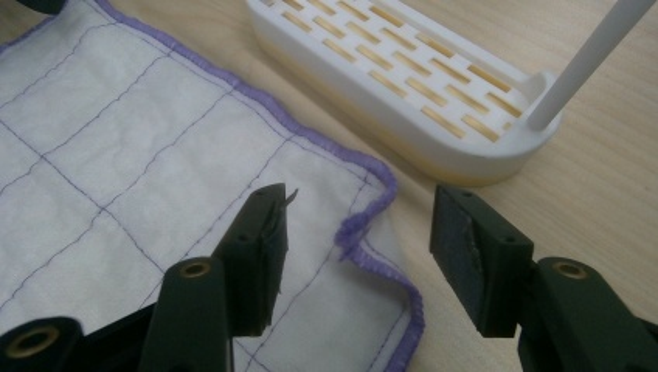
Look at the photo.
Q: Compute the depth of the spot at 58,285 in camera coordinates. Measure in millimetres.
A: I'd estimate 134 mm.
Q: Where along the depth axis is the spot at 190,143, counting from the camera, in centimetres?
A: Roughly 16 cm from the viewpoint.
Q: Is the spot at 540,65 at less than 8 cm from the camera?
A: no
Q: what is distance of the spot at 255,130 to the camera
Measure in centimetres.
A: Estimated at 16 cm.
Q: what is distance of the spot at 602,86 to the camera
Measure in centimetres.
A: Its depth is about 17 cm.
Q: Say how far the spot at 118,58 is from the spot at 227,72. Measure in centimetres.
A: 7 cm
